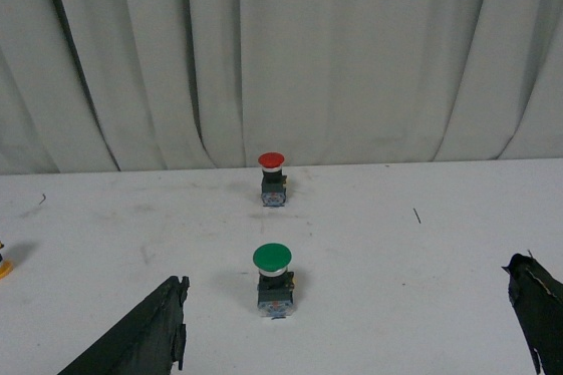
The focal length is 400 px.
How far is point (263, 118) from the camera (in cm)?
64.6
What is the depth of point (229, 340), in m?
0.403
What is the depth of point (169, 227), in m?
0.569
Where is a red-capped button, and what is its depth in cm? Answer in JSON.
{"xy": [270, 160], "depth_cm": 57.5}
